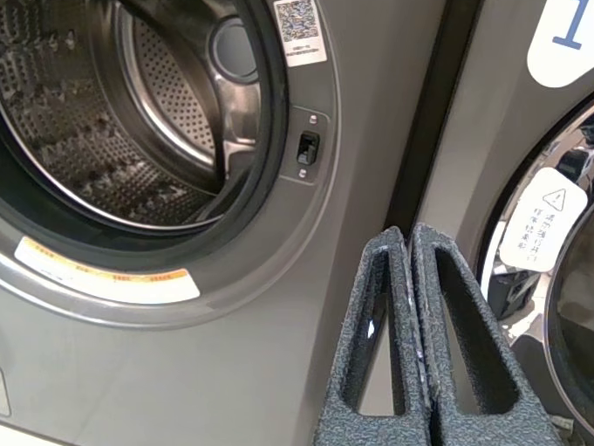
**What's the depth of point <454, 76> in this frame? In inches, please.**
I'd estimate 21.3 in.

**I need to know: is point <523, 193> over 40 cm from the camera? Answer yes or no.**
yes

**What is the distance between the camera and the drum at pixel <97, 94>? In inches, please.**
44.8 in, roughly.

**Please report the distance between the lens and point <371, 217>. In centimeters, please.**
Around 62.4 cm.

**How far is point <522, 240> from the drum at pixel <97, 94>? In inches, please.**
The distance is about 34.7 in.

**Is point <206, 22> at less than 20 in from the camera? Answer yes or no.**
no

